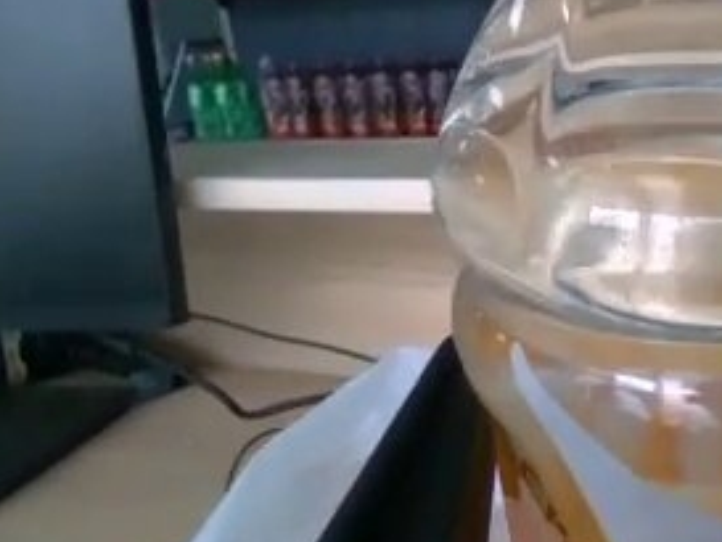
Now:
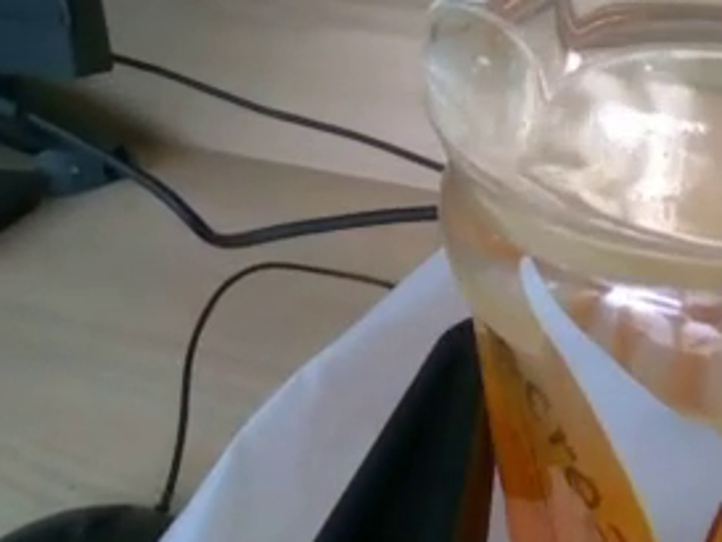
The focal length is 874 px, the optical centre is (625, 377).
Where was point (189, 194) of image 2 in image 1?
[229, 389]
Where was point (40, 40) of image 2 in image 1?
[152, 307]
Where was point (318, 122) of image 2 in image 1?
[316, 342]
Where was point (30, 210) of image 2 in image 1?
[126, 411]
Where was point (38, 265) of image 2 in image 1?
[131, 444]
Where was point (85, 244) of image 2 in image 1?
[162, 429]
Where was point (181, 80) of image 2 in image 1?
[227, 321]
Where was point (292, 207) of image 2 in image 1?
[297, 398]
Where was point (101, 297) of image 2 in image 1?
[172, 460]
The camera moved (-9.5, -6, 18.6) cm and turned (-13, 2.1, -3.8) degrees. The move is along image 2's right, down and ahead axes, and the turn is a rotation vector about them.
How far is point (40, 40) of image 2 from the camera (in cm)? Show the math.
Same point in image 1: (152, 307)
Lens distortion: small
With the camera's turn undone = (152, 307) rotated by (13, -2.1, 3.8) degrees = (97, 61)
Parallax in x = 97 - 40 = 57 px
Pixels from centre = 97 - 625 = -528 px
Depth = (focal length * move right - pixels from centre * move ahead) / parallax = (874 * (-9.5) - (-528) * 18.6) / 57 = (-8303 - (-9820.8)) / 57 = 1517.8 / 57 = 26.6 cm
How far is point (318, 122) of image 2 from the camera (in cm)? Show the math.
Same point in image 1: (316, 342)
Lens distortion: small
With the camera's turn undone = (316, 342) rotated by (13, -2.1, 3.8) degrees = (276, 113)
Parallax in x = 276 - 318 = -42 px
Pixels from centre = 276 - 625 = -349 px
Depth = (focal length * move right - pixels from centre * move ahead) / parallax = (874 * (-9.5) - (-349) * 18.6) / (-42) = (-8303 - (-6491.4)) / (-42) = -1811.6 / (-42) = 43.1 cm
